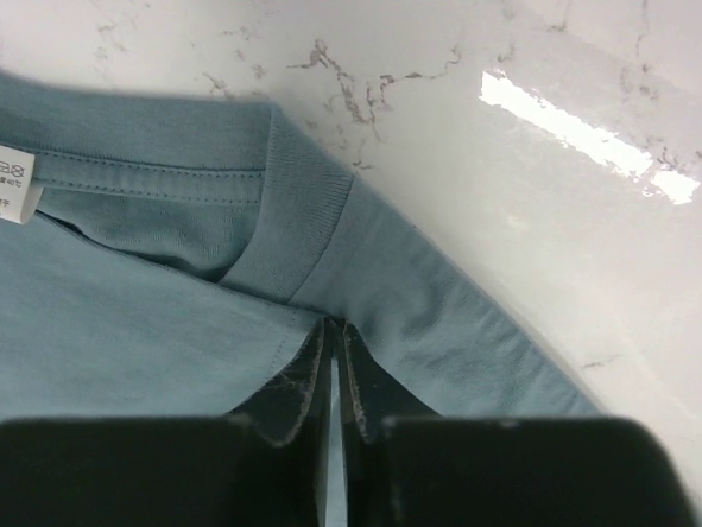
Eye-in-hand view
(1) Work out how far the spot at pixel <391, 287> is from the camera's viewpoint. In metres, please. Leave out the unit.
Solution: 0.142
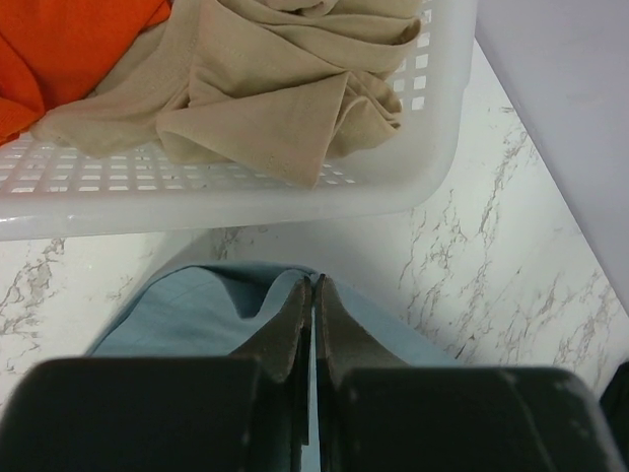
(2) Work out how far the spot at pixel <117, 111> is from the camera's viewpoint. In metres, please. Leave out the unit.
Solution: 0.185
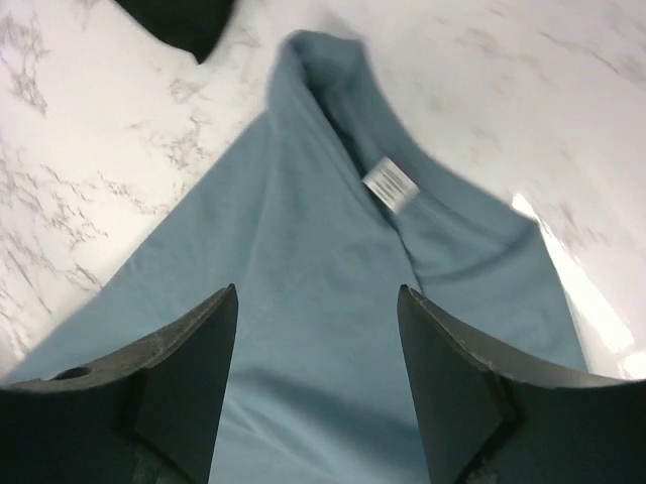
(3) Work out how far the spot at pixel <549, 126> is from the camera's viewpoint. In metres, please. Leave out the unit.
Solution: 0.212
